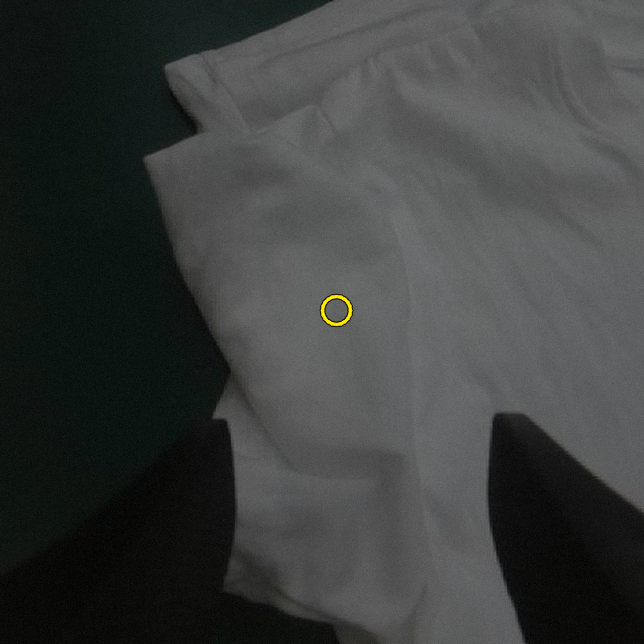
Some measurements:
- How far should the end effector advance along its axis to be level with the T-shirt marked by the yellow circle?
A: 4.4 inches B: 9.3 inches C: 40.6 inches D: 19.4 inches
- A: 4.4 inches
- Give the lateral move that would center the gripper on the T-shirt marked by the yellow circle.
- 0.3 inches left
